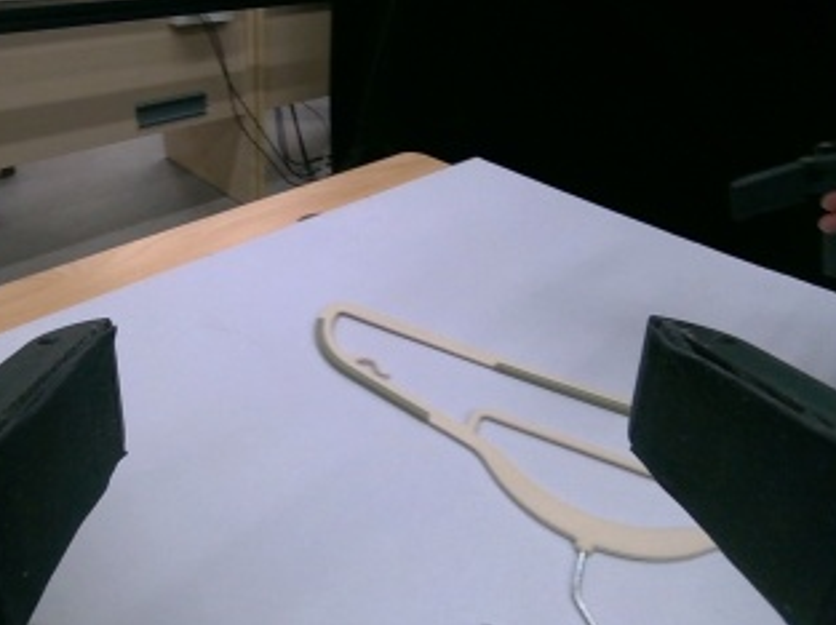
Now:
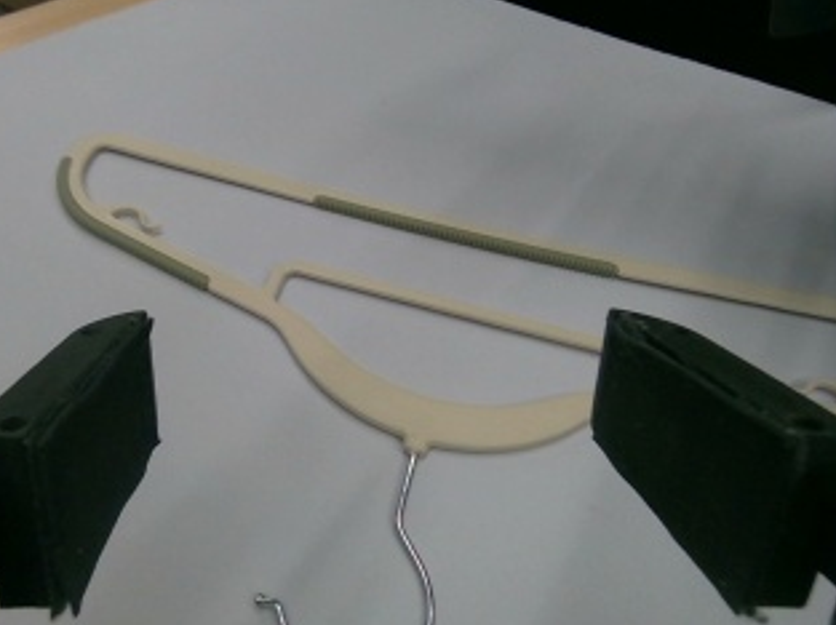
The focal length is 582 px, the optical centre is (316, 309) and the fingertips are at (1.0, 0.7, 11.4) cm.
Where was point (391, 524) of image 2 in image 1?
[570, 597]
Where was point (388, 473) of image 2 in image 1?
[565, 565]
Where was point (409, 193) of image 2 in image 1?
[564, 367]
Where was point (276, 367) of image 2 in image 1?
[480, 481]
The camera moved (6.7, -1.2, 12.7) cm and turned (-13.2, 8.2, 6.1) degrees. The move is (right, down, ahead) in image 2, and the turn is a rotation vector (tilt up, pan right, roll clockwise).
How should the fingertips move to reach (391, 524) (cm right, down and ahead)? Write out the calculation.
Same point in image 1: (570, 597)
Lens distortion: small
With the camera's turn undone = (570, 597) rotated by (13.2, -8.2, -6.1) degrees = (480, 415)
Parallax in y = 415 - 524 = -109 px
Pixels from centre = 415 - 309 = 106 px
Depth = (focal length × move down - pixels from centre × move ahead) / parallax = (582 × (-1.2) - 106 × 12.7) / (-109) = (-698.4 - 1346.2) / (-109) = -2044.6 / (-109) = 18.8 cm
Right of the camera = (x - centre x) × depth / focal length = (391 - 316) × 18.8 / 582 = 2.4 cm
Down from the camera = (y - centre y) × depth / focal length = (524 - 309) × 18.8 / 582 = 6.9 cm
Offset = (right, down, depth) - fingertips = (2.4, 6.9, 18.8) - (1.0, 0.7, 11.4) = (1.4, 6.2, 7.4) cm
Between the fingers? no
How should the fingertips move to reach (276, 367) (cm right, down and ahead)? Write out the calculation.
Same point in image 1: (480, 481)
Lens distortion: small
With the camera's turn undone = (480, 481) rotated by (13.2, -8.2, -6.1) degrees = (398, 327)
Parallax in x = 398 - 276 = 122 px
Pixels from centre = 398 - 316 = 82 px
Depth = (focal length × move right - pixels from centre × move ahead) / parallax = (582 × 6.7 - 82 × 12.7) / 122 = (3899.4 - 1041.4) / 122 = 2858 / 122 = 23.4 cm
Right of the camera = (x - centre x) × depth / focal length = (276 - 316) × 23.4 / 582 = -1.6 cm
Down from the camera = (y - centre y) × depth / focal length = (367 - 309) × 23.4 / 582 = 2.3 cm
Offset = (right, down, depth) - fingertips = (-1.6, 2.3, 23.4) - (1.0, 0.7, 11.4) = (-2.6, 1.6, 12.0) cm
Between the fingers? no
